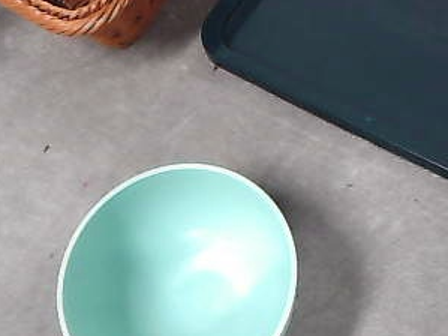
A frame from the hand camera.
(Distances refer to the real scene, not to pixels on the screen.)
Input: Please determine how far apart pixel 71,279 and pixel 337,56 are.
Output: Roughly 202 millimetres.
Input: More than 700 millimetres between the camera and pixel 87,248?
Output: No.
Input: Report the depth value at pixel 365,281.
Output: Roughly 347 millimetres.
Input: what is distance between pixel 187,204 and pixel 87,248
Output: Roughly 57 millimetres.
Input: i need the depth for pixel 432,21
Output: Roughly 403 millimetres.
